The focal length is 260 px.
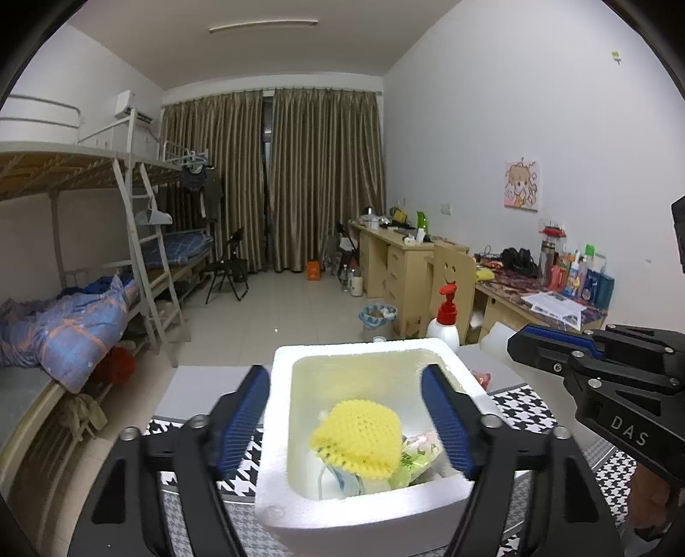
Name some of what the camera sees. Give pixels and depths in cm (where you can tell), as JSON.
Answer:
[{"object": "houndstooth cloth", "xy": [535, 411], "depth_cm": 33.9}, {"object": "yellow foam net", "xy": [358, 437]}, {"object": "white foam box", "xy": [283, 471], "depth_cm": 12.5}]

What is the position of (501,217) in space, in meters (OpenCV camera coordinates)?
(1.057, -0.543, 1.491)

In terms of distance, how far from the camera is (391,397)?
0.27 metres

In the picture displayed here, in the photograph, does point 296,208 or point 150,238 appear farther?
point 296,208

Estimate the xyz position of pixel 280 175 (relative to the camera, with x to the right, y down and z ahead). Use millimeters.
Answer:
(-897, -1696, 3310)

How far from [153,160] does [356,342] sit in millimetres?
2290

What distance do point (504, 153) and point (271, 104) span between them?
3.26 m

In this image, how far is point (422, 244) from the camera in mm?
1807

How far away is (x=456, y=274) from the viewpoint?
115.7cm

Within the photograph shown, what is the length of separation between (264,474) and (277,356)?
125mm

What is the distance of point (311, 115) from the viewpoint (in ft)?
10.09

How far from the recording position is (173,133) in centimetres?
270.4

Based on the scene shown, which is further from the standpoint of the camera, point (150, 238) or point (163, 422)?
point (150, 238)

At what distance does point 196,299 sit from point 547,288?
3192 millimetres

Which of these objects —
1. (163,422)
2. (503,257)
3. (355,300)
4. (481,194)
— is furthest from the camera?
(355,300)

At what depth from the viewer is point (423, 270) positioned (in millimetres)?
1829

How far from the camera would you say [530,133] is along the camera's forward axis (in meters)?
1.05

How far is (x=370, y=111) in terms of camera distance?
3.20 meters
